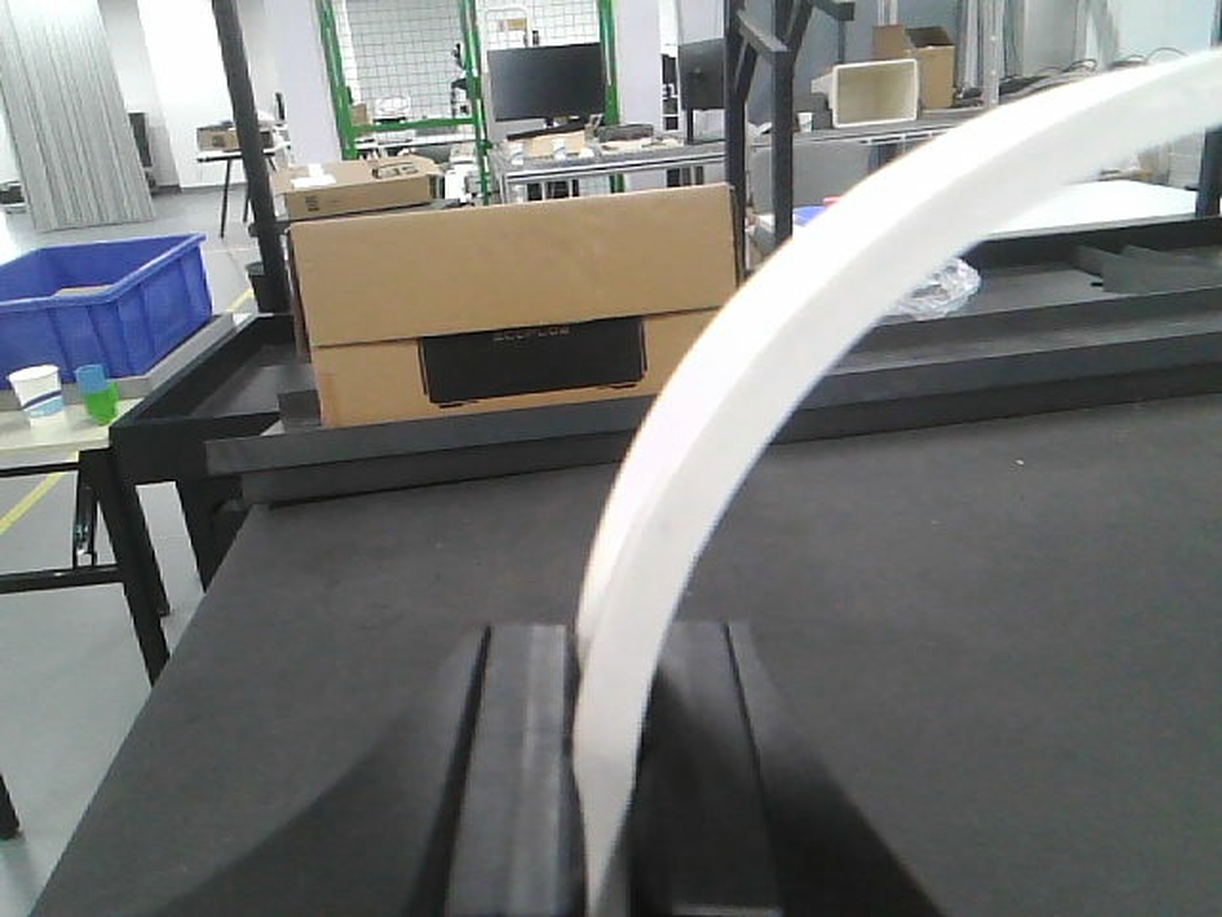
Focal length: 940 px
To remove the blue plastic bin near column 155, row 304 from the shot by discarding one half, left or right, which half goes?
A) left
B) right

A

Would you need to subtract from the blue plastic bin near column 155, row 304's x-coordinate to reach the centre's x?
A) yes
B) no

B

